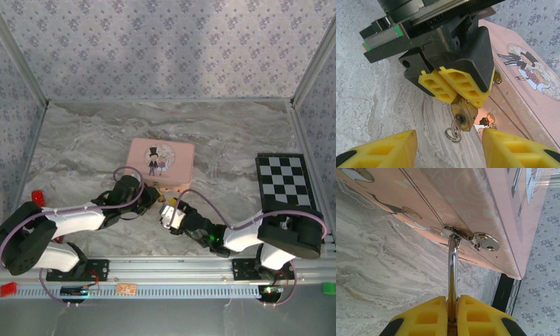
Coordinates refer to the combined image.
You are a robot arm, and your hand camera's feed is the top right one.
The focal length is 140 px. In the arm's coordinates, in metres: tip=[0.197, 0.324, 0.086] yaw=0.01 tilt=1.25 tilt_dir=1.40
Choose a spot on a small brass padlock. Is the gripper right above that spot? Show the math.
Small brass padlock: pixel (464, 115)
Spot straight below the gripper: (418, 161)
Gap right in the picture ~ 0.015 m
Gap up in the picture ~ 0.021 m
Picture right, in the arm's axes = (cos(yaw), sin(yaw)) = (cos(0.01), sin(0.01)) = (1.000, 0.010)
Picture up, in the arm's axes = (-sin(yaw), cos(yaw)) = (-0.010, 1.000)
Move = gap right * picture right + gap up * picture up = 0.015 * (1.000, 0.010) + 0.021 * (-0.010, 1.000) = (0.015, 0.021) m
Target = tip + move = (0.197, 0.324) + (0.015, 0.021) = (0.212, 0.345) m
Length of the move = sqrt(0.015**2 + 0.021**2) = 0.026 m
Lined up (within 0.02 m)? 0.026 >= 0.02, so no
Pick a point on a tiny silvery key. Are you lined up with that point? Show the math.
Tiny silvery key: pixel (457, 125)
Spot straight below the gripper: (418, 161)
Gap right in the picture ~ 0.014 m
Gap up in the picture ~ 0.017 m
Picture right, in the arm's axes = (cos(yaw), sin(yaw)) = (cos(0.01), sin(0.01)) = (1.000, 0.010)
Picture up, in the arm's axes = (-sin(yaw), cos(yaw)) = (-0.010, 1.000)
Move = gap right * picture right + gap up * picture up = 0.014 * (1.000, 0.010) + 0.017 * (-0.010, 1.000) = (0.014, 0.017) m
Target = tip + move = (0.197, 0.324) + (0.014, 0.017) = (0.211, 0.341) m
Length of the move = sqrt(0.014**2 + 0.017**2) = 0.022 m
Lined up (within 0.02 m)? 0.022 >= 0.02, so no
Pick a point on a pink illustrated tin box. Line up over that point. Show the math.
Pink illustrated tin box: pixel (525, 87)
Spot straight below the gripper: (418, 161)
Gap right in the picture ~ 0.092 m
Gap up in the picture ~ 0.067 m
Picture right, in the arm's axes = (cos(yaw), sin(yaw)) = (cos(0.01), sin(0.01)) = (1.000, 0.010)
Picture up, in the arm's axes = (-sin(yaw), cos(yaw)) = (-0.010, 1.000)
Move = gap right * picture right + gap up * picture up = 0.092 * (1.000, 0.010) + 0.067 * (-0.010, 1.000) = (0.091, 0.068) m
Target = tip + move = (0.197, 0.324) + (0.091, 0.068) = (0.288, 0.392) m
Length of the move = sqrt(0.091**2 + 0.068**2) = 0.114 m
Lined up before the move (within 0.02 m)? 0.114 >= 0.02, so no
